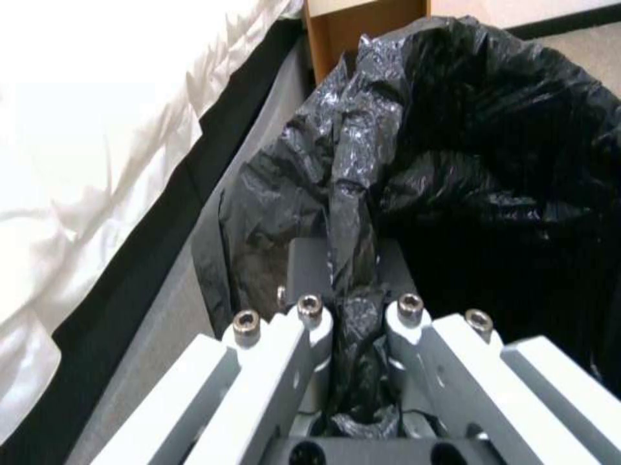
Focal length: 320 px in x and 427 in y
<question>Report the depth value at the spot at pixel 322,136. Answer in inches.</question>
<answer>5.1 inches.</answer>
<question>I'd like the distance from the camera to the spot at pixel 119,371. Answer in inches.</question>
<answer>16.5 inches.</answer>
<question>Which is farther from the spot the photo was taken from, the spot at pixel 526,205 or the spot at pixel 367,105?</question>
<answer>The spot at pixel 526,205.</answer>
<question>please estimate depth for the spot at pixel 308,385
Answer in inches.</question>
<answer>3.7 inches.</answer>
